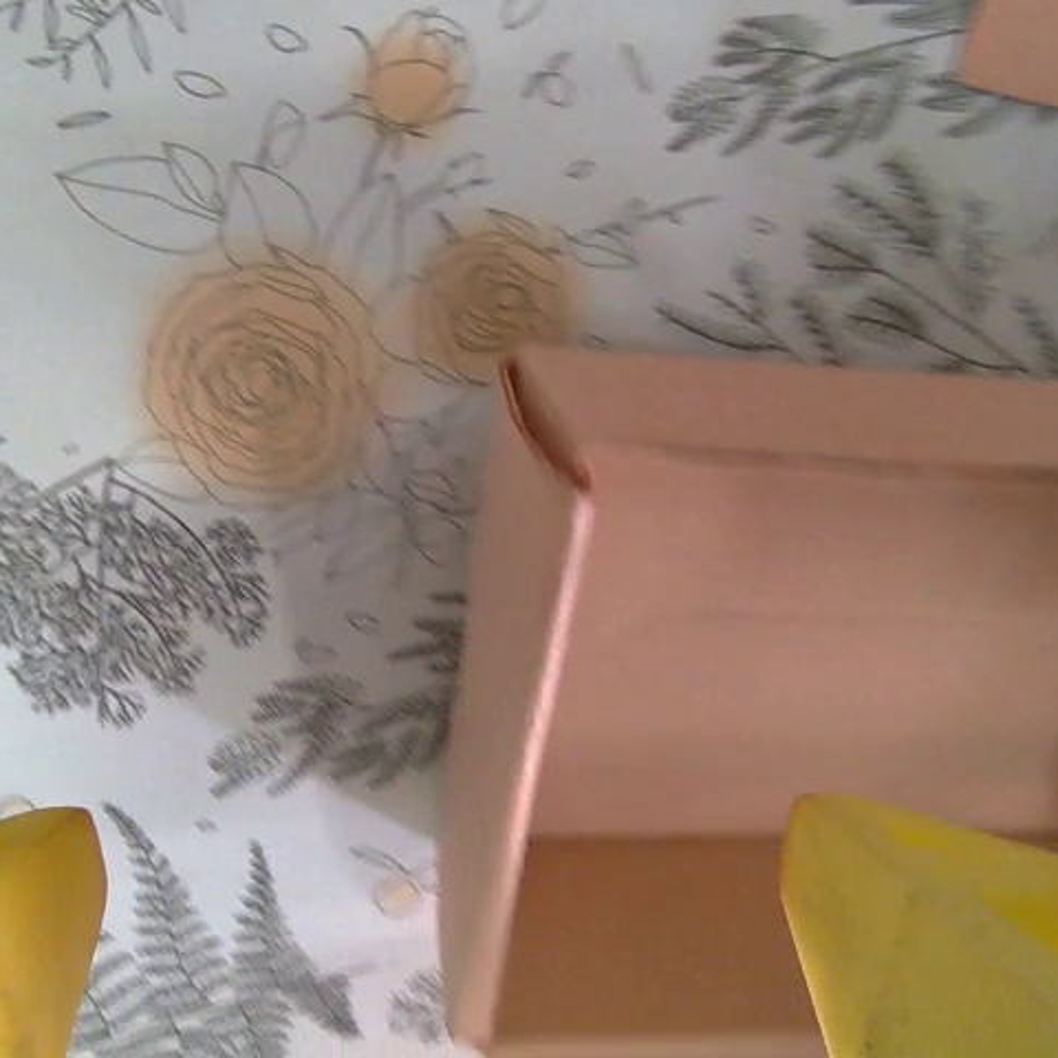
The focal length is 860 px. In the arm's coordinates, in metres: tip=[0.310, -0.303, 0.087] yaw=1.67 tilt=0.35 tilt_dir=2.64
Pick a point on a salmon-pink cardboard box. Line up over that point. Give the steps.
Salmon-pink cardboard box: at (768, 583)
Where the gripper would land: (365, 656)
Gap right in the image ≈ 0.075 m
Gap up in the image ≈ 0.012 m
Image right, in the arm's axes = (cos(yaw), sin(yaw)) = (cos(1.67), sin(1.67)) = (-0.099, 0.995)
Image up, in the arm's axes = (-sin(yaw), cos(yaw)) = (-0.995, -0.099)
Move = gap right × image right + gap up × image up = 0.075 × (-0.099, 0.995) + 0.012 × (-0.995, -0.099) = (-0.019, 0.073) m
Target = tip + move = (0.310, -0.303) + (-0.019, 0.073) = (0.291, -0.230) m
Length of the move = √((-0.019)² + 0.073²) = 0.075 m
Lined up to begin with (within 0.02 m)? 0.075 ≥ 0.02, so no
